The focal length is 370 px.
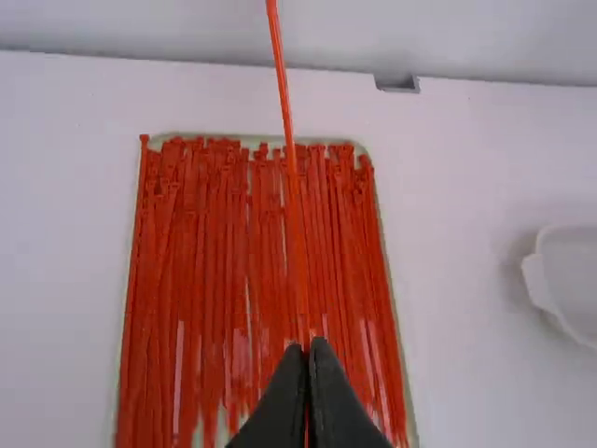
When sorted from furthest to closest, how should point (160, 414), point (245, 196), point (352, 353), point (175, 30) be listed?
1. point (175, 30)
2. point (245, 196)
3. point (352, 353)
4. point (160, 414)

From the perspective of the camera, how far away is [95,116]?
1.342 ft

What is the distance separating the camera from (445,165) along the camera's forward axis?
1.550 feet

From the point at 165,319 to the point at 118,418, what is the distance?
0.282 ft

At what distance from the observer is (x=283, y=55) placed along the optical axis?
0.492 metres

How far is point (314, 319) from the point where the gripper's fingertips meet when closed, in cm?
27.1

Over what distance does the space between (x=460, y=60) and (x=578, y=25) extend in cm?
15.4

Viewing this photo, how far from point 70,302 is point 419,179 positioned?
40.0 centimetres

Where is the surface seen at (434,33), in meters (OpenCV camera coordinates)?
(0.171, -0.261, 0.484)

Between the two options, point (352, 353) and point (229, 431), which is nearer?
point (229, 431)

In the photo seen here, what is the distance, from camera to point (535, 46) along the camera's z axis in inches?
20.53

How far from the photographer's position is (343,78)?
1.641 ft

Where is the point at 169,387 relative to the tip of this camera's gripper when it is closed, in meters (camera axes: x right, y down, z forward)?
(-0.120, 0.105, 0.220)

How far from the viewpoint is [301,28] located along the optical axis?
1.503ft

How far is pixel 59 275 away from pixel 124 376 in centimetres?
11.5

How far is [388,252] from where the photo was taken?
409 mm

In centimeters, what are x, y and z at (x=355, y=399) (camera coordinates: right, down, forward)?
(0.9, 3.0, 6.4)

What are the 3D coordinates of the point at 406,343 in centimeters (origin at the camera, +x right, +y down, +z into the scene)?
(10.2, 11.9, 37.3)

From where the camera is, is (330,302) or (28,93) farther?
(28,93)

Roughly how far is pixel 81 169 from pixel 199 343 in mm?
223

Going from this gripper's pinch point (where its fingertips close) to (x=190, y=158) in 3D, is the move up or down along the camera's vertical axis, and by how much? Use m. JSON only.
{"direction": "up", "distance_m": 0.111}

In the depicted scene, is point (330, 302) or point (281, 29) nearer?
point (330, 302)

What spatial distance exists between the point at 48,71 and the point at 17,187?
0.505 feet

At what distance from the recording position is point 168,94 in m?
0.438

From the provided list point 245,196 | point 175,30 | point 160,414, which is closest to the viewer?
point 160,414

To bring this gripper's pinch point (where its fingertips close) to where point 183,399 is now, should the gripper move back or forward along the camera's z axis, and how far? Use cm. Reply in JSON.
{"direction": "forward", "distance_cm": 21.9}

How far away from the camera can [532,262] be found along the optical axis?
388 mm
